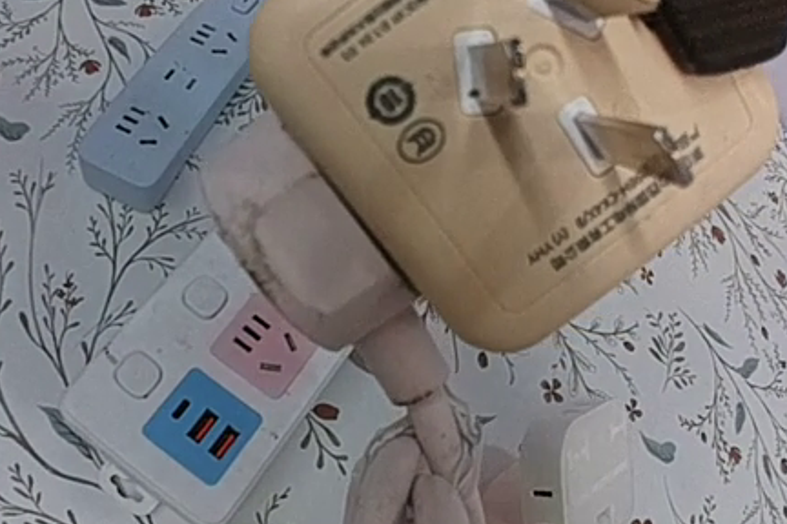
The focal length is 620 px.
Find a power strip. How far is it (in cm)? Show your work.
Position in the image: (194, 397)
Edges: (131, 320), (278, 451)
Span in pixels = √((278 - 131)² + (451 - 320)²) = 197 px
Physical span ≈ 7.5 cm
Distance from the camera = focal length × physical span / span in pixels = 620 × 7.5 / 197 = 23.6 cm
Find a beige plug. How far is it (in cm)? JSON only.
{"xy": [469, 75], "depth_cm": 6.7}
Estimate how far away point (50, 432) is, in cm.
22.5
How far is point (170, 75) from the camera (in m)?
0.291
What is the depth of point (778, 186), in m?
0.472
